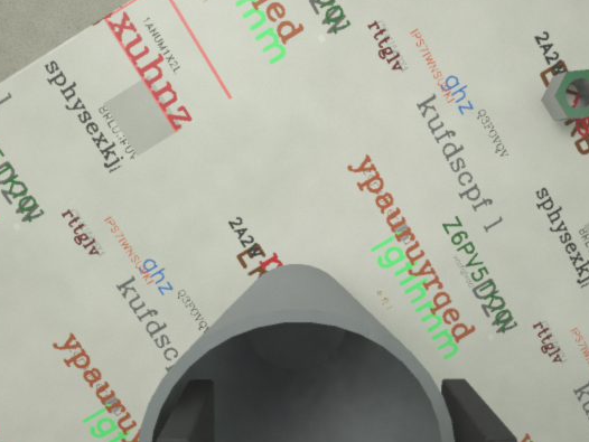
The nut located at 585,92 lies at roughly 7.2 in from the camera.
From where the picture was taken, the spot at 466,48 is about 7.2 in away.
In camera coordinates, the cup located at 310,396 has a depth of 6.9 in.
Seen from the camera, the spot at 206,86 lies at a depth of 7.3 in.
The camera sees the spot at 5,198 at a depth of 7.5 in.
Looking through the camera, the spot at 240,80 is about 7.3 in away.
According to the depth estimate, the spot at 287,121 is 7.4 in from the camera.
